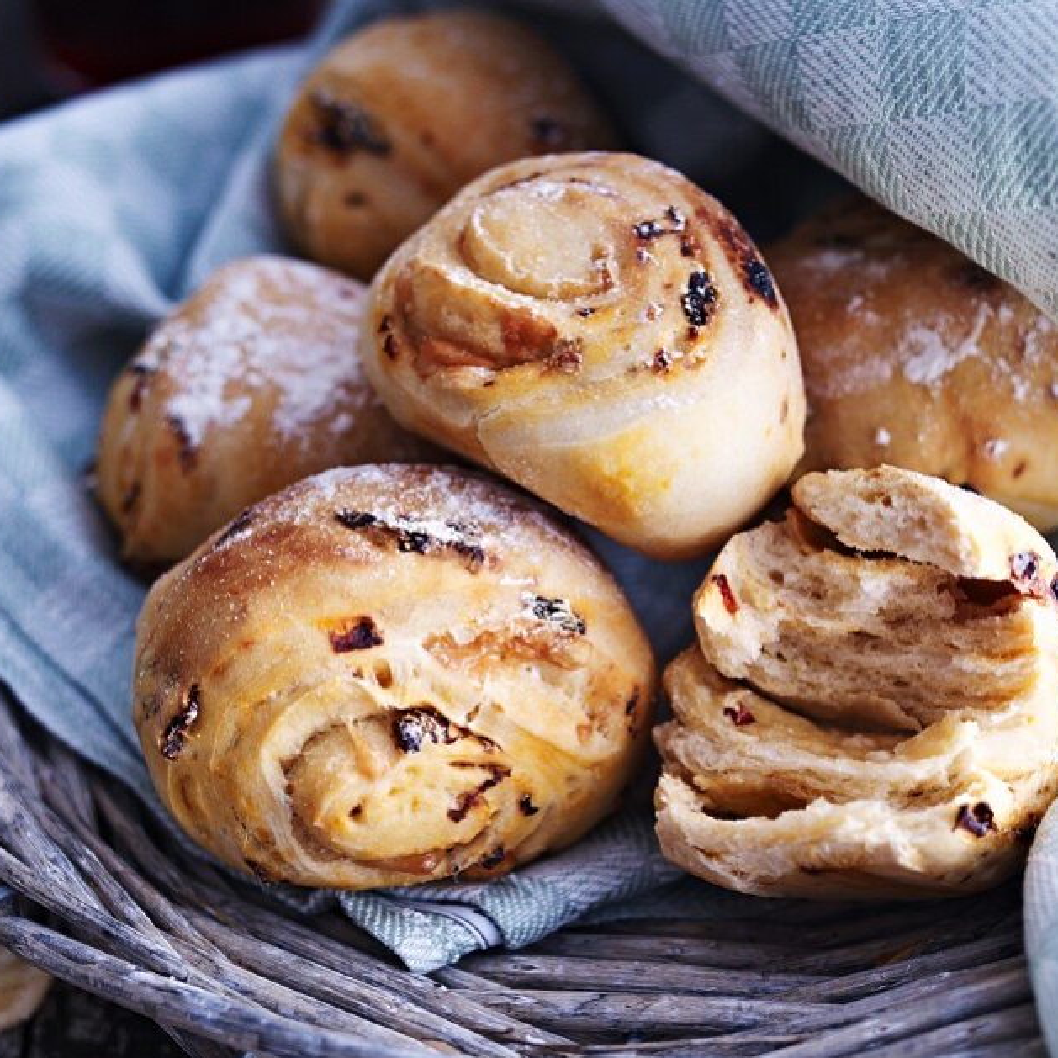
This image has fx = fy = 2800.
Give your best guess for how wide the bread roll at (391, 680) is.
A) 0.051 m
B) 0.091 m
B
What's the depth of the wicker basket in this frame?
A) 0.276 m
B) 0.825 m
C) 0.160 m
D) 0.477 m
D
